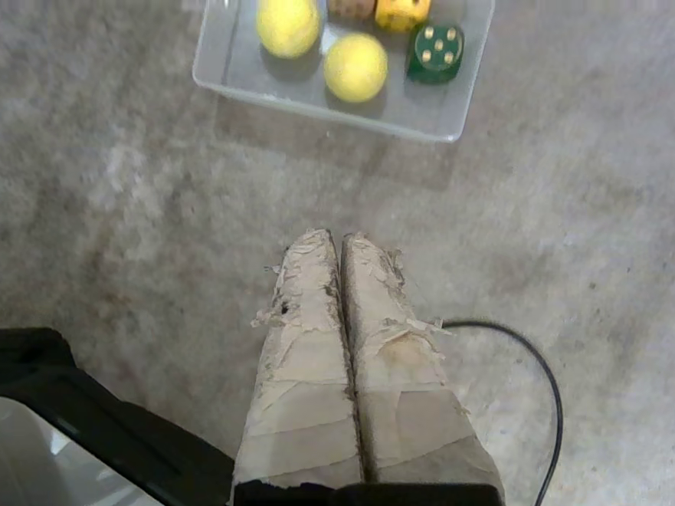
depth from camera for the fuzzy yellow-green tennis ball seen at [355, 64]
476 mm

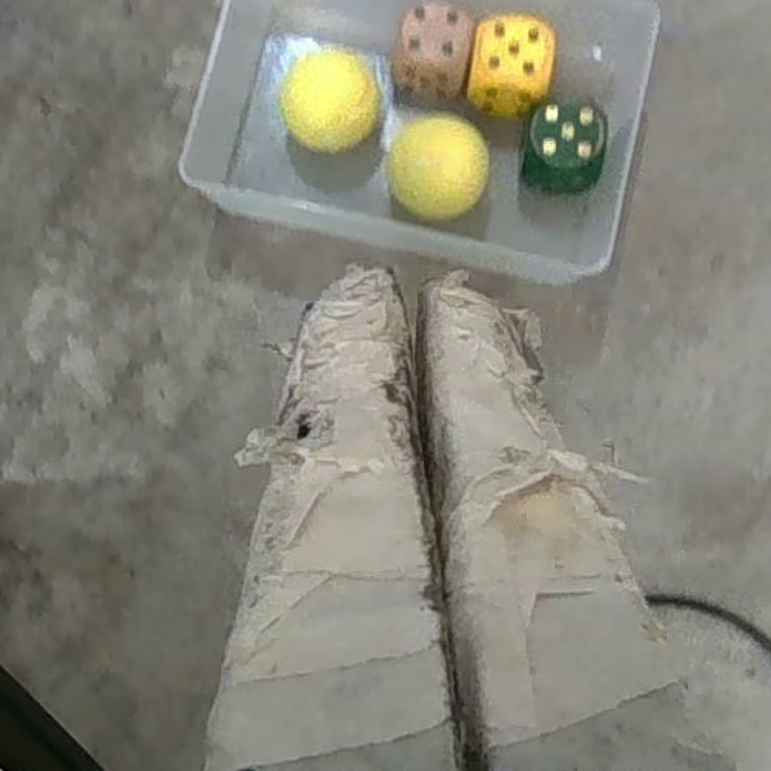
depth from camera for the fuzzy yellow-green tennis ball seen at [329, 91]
620 mm

